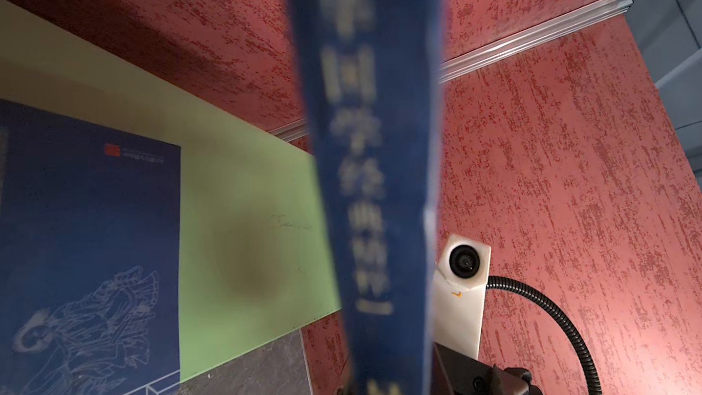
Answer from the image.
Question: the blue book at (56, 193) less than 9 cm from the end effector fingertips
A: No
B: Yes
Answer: A: No

